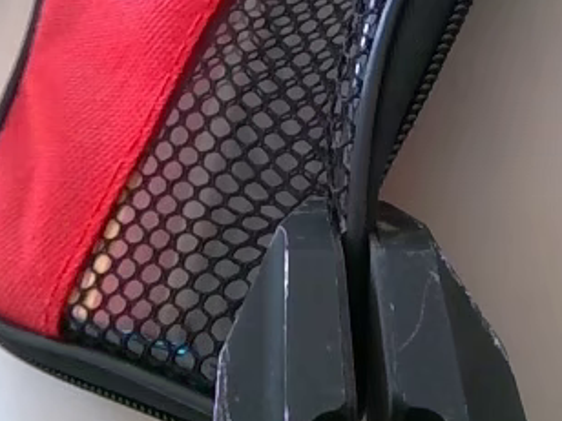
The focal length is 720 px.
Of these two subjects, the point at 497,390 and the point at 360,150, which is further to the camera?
the point at 360,150

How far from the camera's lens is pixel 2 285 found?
5.88 inches

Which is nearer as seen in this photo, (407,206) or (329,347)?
(329,347)

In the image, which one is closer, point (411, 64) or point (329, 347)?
point (329, 347)

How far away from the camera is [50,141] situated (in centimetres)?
15.5

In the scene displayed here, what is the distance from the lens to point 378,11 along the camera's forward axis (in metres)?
0.122

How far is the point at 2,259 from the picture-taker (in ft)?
0.496

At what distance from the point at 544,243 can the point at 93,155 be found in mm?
87

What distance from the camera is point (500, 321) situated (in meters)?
0.123

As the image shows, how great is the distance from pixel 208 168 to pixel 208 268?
0.019 m

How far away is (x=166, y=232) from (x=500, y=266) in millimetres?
60

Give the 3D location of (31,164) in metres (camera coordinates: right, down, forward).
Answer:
(-0.054, -0.010, 0.156)

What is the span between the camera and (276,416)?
7.8cm

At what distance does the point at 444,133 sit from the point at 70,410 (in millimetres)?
104

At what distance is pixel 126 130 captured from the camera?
14.2 cm

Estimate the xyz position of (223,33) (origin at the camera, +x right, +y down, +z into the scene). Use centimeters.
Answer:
(-1.1, -3.4, 13.9)

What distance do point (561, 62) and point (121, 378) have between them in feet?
0.322

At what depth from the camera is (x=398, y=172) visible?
5.39 inches

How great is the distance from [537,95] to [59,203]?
0.095 m

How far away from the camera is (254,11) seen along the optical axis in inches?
5.46

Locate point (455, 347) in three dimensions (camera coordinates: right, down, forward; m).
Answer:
(0.021, 0.016, 0.087)
